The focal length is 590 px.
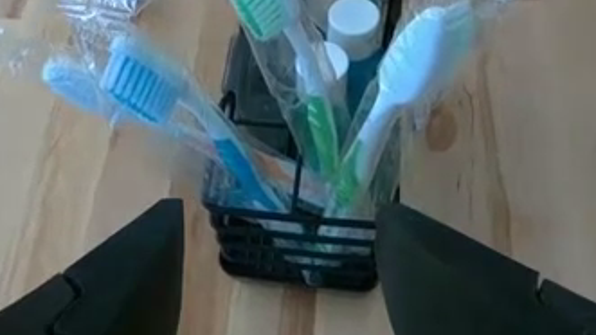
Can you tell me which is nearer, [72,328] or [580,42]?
[72,328]

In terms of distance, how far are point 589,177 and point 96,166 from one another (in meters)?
0.280

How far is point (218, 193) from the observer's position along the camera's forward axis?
0.764ft

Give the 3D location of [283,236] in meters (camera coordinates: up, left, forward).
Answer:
(-0.030, 0.007, 0.255)

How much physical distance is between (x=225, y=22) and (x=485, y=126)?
6.99 inches

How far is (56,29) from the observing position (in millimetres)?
391

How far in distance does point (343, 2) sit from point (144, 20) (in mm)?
182

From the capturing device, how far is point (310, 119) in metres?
0.226

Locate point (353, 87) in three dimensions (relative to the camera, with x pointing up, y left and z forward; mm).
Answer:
(36, -24, 261)

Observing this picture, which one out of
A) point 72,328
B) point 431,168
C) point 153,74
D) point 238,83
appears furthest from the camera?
point 431,168

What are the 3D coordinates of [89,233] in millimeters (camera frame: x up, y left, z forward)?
(-38, 120, 325)

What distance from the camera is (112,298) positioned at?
0.067 m

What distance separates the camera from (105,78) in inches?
5.80

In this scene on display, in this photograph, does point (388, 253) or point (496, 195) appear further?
point (496, 195)

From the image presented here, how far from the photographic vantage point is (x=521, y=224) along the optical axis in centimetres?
32.6

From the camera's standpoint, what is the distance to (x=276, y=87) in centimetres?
21.8

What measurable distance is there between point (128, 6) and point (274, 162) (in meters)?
0.218

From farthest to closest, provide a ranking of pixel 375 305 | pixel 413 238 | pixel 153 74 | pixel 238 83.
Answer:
pixel 375 305 → pixel 238 83 → pixel 153 74 → pixel 413 238

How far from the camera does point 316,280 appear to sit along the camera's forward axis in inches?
11.99

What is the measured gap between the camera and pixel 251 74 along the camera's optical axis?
0.260 meters

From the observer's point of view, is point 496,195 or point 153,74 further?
point 496,195

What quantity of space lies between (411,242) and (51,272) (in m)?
0.276

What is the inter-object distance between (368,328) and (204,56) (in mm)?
196
